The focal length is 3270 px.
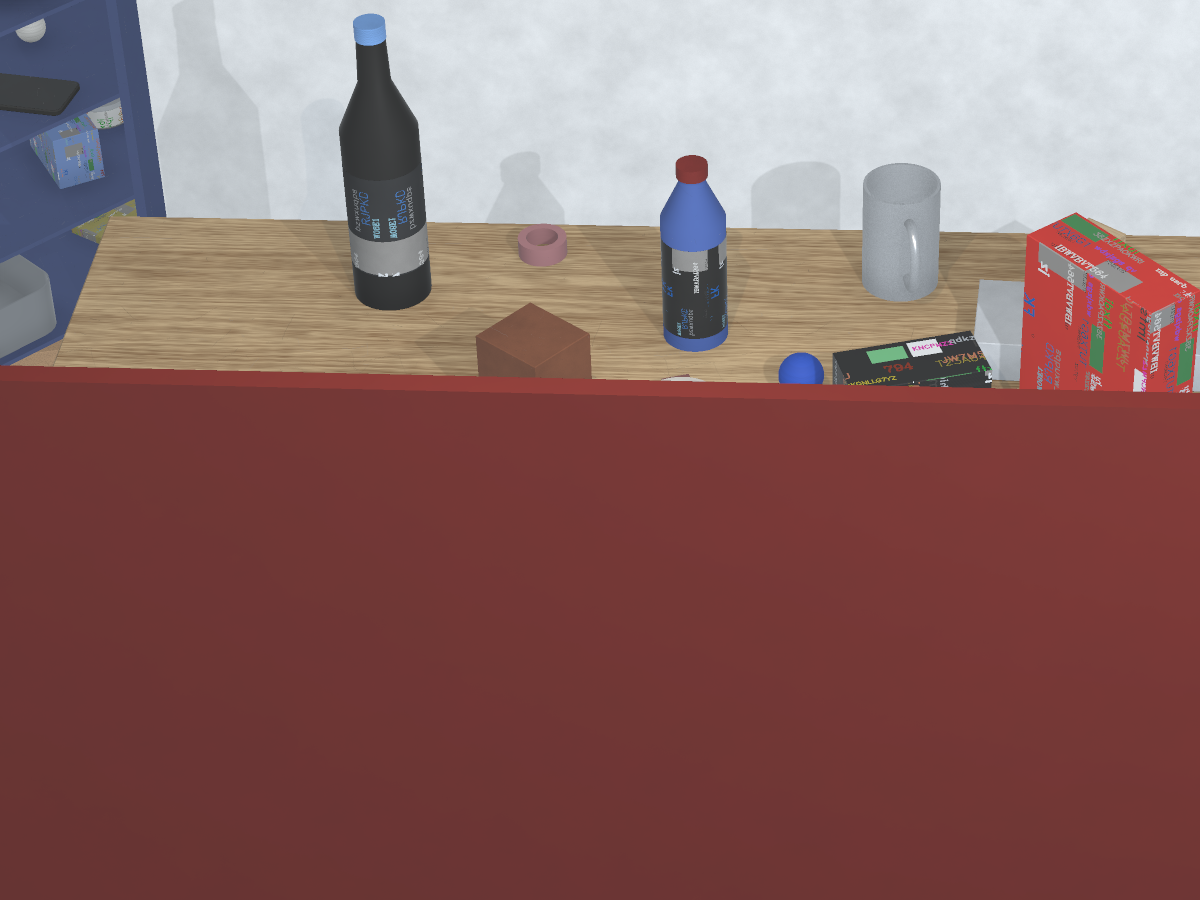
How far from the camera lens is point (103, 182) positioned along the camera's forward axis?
169.73 inches

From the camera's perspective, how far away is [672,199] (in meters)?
3.049

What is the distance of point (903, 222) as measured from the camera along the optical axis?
10.246 ft

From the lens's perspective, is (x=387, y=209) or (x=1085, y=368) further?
(x=387, y=209)

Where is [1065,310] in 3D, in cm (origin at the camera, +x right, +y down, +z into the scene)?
(41.2, -12.4, 289.8)

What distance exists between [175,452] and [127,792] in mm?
371

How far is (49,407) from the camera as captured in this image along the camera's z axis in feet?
8.228

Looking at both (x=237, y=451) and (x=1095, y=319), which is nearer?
(x=237, y=451)

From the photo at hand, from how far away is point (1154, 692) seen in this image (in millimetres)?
2580

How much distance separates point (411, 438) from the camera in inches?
98.19

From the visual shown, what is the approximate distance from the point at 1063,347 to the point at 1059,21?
601 mm

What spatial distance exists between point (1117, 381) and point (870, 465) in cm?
48.2

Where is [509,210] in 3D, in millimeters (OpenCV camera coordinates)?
(-100, -264, 3608)

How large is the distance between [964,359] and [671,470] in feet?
1.829

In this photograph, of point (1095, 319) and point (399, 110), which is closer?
point (1095, 319)

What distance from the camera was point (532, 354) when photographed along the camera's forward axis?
2.982m

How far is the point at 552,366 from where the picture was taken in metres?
2.985
